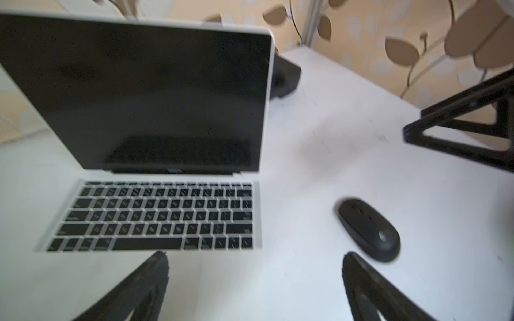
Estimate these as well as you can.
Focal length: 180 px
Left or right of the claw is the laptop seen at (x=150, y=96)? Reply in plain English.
For the laptop seen at (x=150, y=96), it's left.

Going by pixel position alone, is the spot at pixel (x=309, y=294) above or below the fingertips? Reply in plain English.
The spot at pixel (x=309, y=294) appears below the fingertips in the photo.

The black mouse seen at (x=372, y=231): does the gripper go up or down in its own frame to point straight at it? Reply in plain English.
You'd move down.

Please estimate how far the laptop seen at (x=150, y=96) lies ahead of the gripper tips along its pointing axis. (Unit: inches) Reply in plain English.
The laptop seen at (x=150, y=96): 6.7 inches.

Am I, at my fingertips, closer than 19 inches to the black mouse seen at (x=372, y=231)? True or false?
true

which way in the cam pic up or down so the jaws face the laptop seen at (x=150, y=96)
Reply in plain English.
The answer is up.

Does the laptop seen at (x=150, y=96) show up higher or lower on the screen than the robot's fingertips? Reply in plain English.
The laptop seen at (x=150, y=96) is higher in the photo.

